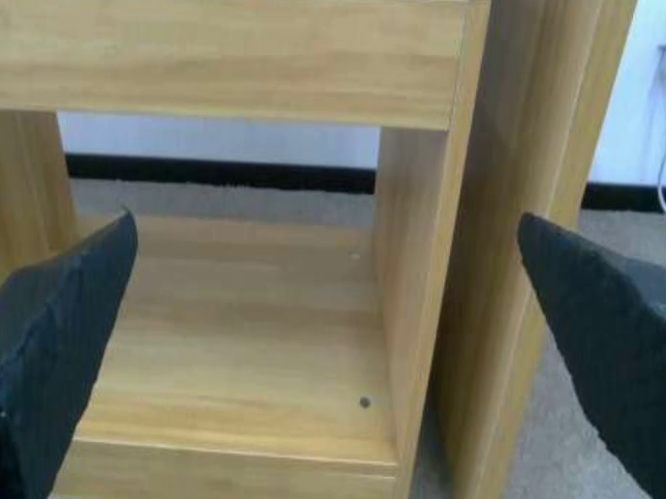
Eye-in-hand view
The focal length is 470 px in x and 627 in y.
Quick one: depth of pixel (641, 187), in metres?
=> 1.138
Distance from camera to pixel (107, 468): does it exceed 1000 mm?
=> No
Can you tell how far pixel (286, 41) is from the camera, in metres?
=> 0.311
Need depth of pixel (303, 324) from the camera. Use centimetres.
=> 69.3
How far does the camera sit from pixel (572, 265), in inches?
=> 4.3
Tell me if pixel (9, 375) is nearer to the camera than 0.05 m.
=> No
